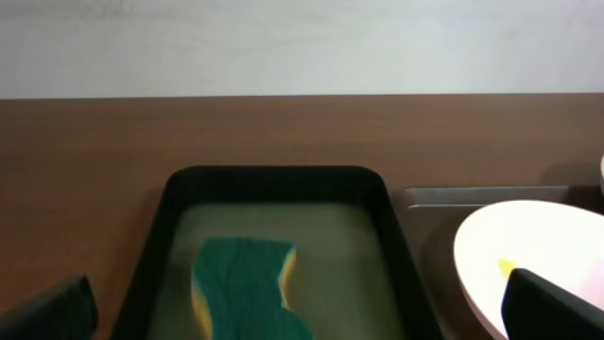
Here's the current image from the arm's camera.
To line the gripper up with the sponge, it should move 1.0 inches to the left and 5.2 inches down.
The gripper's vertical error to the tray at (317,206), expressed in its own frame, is 5.8 inches down.
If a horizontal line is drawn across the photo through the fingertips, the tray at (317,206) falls above it.
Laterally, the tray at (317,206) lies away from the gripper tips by 0.6 inches to the right.
